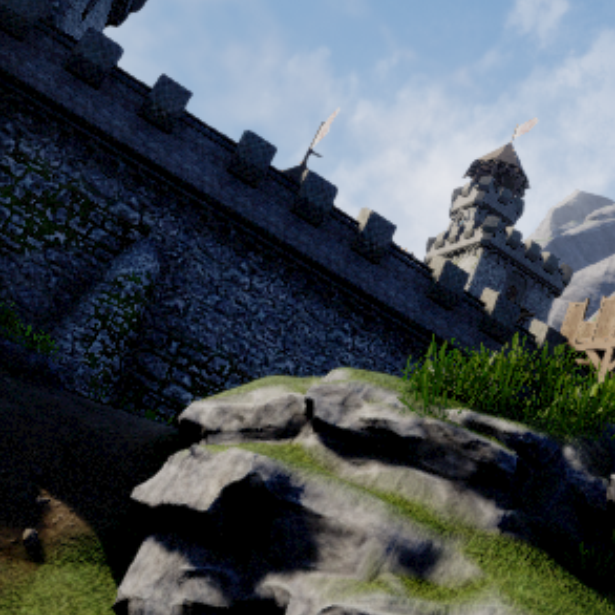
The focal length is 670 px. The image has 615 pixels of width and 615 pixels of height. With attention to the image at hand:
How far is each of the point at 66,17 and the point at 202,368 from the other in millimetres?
15352

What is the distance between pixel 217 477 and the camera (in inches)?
317

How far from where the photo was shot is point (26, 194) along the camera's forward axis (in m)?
23.2

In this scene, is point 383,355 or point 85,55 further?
point 383,355

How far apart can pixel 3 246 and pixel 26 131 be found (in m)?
4.31

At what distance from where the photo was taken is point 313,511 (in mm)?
7428

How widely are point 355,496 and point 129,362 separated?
17.9m

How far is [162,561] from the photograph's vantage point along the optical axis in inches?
342

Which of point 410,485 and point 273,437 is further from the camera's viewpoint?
point 273,437

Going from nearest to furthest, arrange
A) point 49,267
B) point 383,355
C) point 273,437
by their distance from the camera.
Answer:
point 273,437 < point 49,267 < point 383,355

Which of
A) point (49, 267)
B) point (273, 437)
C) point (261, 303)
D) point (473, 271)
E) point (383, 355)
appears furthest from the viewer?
point (473, 271)

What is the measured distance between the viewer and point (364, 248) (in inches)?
1088

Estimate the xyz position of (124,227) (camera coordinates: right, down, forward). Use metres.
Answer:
(-6.80, -2.96, 24.48)

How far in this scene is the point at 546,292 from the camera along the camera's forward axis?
232 feet

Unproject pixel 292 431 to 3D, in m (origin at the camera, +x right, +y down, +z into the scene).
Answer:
(-0.22, 1.72, 9.37)

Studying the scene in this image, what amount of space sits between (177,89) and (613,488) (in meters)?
22.2

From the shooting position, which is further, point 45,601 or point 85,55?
point 85,55

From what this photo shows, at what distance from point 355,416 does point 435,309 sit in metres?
21.1

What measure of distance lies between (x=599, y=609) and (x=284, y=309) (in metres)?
20.6

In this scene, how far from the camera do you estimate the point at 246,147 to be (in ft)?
84.6

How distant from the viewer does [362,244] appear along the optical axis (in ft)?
90.4

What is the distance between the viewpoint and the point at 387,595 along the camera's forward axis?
653 cm

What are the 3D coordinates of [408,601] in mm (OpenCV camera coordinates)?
(940, 2780, 6491)
